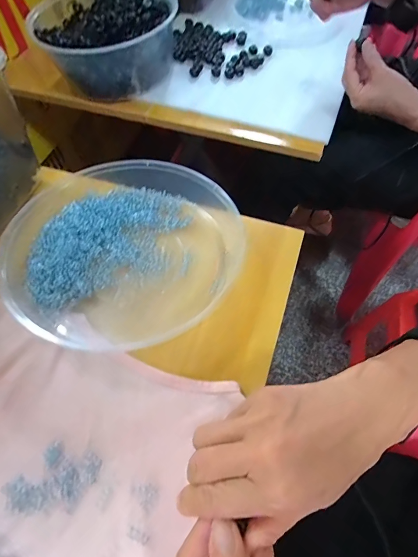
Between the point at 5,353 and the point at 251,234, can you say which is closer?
the point at 5,353

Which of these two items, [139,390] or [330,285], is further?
[330,285]

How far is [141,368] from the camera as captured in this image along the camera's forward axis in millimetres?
315

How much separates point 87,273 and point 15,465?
6.98 inches

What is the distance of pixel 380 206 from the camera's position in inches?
24.84

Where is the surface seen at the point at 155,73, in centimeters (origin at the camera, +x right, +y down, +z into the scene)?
(-8.6, -33.9, 59.3)

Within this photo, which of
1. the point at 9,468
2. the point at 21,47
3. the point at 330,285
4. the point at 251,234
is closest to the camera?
the point at 9,468

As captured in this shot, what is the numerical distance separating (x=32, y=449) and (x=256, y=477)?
20.5 centimetres

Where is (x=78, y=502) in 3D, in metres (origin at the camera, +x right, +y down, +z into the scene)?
(-0.099, 0.173, 0.262)

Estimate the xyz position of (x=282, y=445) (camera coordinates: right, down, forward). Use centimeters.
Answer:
(3.9, 8.9, 17.4)

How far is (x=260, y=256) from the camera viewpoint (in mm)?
373

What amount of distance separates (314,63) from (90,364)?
67.1 centimetres

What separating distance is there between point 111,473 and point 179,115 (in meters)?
0.518

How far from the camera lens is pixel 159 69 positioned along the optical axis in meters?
0.594

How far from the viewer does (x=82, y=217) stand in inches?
15.14

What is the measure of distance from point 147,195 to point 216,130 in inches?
8.67

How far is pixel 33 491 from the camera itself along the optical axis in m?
0.268

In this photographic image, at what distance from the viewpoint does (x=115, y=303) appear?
0.347 m

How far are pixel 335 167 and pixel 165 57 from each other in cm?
35.0

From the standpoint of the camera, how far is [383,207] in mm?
628

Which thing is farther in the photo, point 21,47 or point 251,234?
point 21,47

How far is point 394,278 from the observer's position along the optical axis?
967 mm

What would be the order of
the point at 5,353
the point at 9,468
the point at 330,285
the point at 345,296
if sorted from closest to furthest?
the point at 9,468
the point at 5,353
the point at 345,296
the point at 330,285
